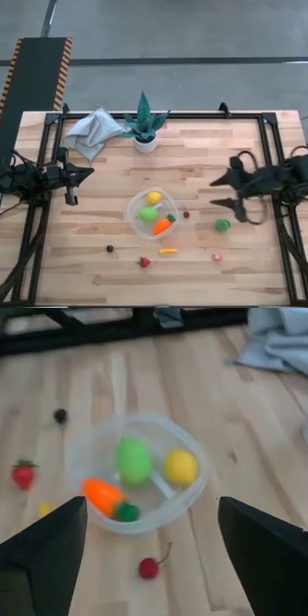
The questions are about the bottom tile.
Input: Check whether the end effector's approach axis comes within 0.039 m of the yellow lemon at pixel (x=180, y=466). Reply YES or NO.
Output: NO
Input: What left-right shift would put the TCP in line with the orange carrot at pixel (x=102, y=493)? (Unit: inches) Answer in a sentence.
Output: For the fingers to line up with the orange carrot at pixel (x=102, y=493), the hand should shift 2.0 in to the left.
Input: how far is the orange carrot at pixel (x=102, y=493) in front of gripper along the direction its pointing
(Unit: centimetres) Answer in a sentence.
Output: Ignoring sideways offset, the orange carrot at pixel (x=102, y=493) is ahead of the fingertips along the gripper's axis by 21.4 cm.
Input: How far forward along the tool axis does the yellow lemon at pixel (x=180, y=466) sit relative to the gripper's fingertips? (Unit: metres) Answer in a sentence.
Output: The gripper's remaining advance to be level with the yellow lemon at pixel (x=180, y=466) is 0.240 m.
